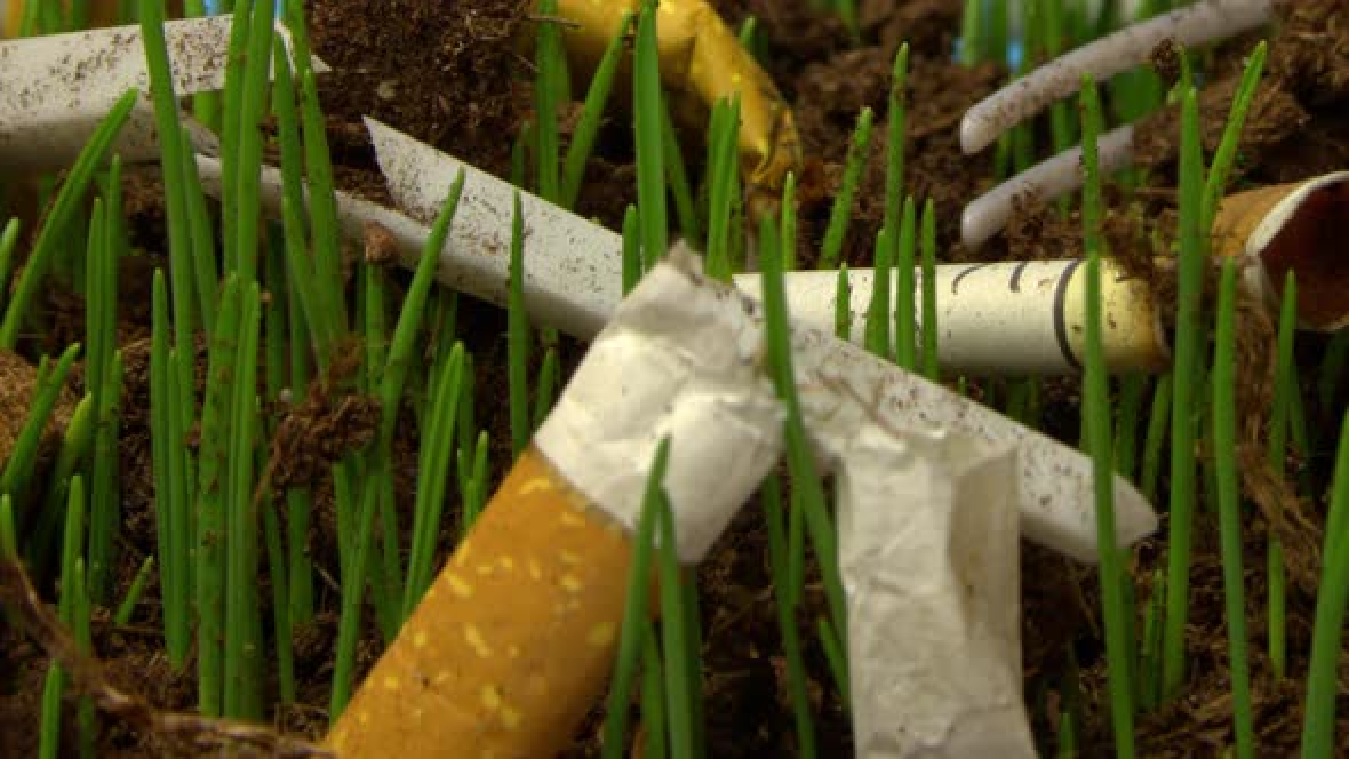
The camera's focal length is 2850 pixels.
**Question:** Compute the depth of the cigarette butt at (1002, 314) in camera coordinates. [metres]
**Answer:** approx. 0.226 m

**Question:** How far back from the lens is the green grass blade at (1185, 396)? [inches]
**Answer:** approx. 7.9 in

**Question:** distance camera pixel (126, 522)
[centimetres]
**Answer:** approx. 24.3 cm

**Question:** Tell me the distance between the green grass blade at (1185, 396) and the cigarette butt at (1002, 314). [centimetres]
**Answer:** approx. 2.7 cm

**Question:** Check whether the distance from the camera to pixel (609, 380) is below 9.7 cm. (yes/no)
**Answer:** no

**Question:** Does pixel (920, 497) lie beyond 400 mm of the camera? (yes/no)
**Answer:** no

